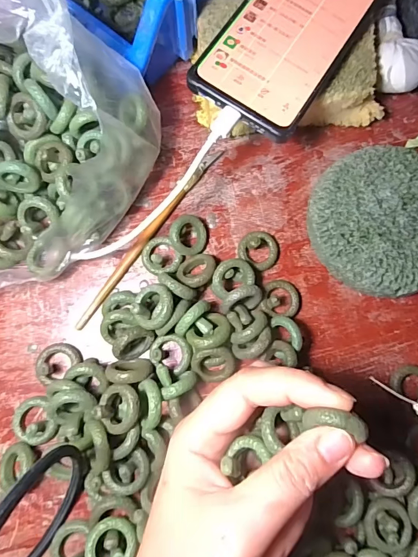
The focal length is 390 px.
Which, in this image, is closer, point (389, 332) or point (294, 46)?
point (294, 46)

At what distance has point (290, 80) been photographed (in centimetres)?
23.3

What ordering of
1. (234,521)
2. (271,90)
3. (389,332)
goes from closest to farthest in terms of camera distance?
1. (234,521)
2. (271,90)
3. (389,332)

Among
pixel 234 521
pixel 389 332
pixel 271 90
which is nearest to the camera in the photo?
pixel 234 521

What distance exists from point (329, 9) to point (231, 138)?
4.23 inches

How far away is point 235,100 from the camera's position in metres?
0.230

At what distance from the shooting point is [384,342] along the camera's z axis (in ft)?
0.868

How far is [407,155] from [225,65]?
140 millimetres

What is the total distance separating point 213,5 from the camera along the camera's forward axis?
251mm

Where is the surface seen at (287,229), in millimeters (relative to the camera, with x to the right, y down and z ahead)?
(56, -36, 276)

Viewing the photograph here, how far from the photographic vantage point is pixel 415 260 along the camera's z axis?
248mm

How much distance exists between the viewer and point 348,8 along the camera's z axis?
0.241m

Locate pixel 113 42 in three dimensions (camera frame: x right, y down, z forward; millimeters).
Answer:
(-62, -155, 247)

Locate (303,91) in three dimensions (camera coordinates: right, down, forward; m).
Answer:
(0.059, -0.117, 0.233)

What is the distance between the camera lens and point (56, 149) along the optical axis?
251mm

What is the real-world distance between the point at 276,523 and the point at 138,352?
0.432ft

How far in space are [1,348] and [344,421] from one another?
0.219m

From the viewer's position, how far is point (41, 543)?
25.1cm

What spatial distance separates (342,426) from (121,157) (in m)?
0.199

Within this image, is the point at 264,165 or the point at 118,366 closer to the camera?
the point at 118,366

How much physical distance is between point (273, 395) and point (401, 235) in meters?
0.144

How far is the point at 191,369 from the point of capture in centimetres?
25.4

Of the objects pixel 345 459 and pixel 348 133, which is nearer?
pixel 345 459
